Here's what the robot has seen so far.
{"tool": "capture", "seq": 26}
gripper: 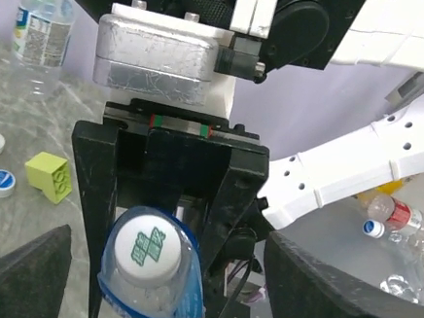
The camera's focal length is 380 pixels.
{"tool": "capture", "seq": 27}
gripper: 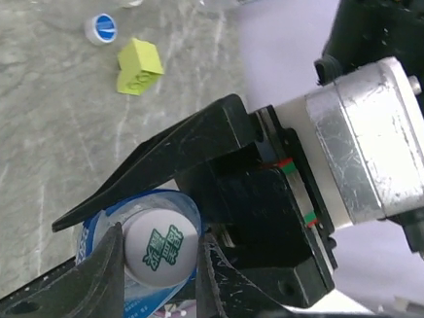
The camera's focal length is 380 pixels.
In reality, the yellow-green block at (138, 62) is 0.048 meters wide.
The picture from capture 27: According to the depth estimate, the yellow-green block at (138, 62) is 0.403 meters from the camera.
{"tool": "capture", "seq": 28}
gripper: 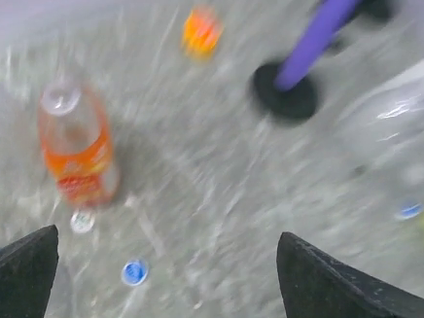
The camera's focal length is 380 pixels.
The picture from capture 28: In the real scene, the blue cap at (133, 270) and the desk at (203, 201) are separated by 0.132 meters, point to point.
